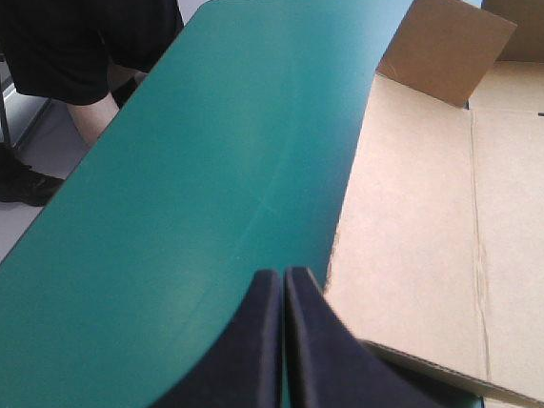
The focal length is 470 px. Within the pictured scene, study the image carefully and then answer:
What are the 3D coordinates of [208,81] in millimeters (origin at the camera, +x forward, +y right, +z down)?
(545, -75, -143)

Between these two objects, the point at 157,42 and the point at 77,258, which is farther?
the point at 157,42

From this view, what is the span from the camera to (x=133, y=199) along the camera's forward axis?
1.313 ft

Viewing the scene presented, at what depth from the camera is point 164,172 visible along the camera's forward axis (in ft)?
1.397

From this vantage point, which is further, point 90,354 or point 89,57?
point 89,57

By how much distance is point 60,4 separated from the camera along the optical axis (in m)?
0.799

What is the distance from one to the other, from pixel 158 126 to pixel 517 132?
34.6 centimetres

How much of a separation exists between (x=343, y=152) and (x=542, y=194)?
0.163 meters

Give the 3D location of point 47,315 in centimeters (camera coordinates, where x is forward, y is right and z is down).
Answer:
(32.1, -14.9, 7.3)

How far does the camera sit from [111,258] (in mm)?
354

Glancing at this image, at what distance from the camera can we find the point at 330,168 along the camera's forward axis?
1.359 feet

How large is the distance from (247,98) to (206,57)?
122 millimetres

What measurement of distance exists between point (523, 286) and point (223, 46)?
18.05 inches

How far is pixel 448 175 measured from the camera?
15.38 inches

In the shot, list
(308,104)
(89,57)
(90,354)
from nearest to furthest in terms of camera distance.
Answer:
(90,354) < (308,104) < (89,57)

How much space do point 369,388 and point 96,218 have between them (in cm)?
35.4

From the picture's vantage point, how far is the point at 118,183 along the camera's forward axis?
41.8cm

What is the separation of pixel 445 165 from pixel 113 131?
12.65 inches

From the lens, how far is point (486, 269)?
1.066ft

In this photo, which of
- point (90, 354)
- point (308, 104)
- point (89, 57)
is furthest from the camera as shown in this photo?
point (89, 57)

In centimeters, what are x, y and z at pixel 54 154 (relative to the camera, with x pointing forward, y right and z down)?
(120.3, -55.0, -12.5)

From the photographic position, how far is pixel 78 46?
0.860m

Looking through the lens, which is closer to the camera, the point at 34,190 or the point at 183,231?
the point at 183,231
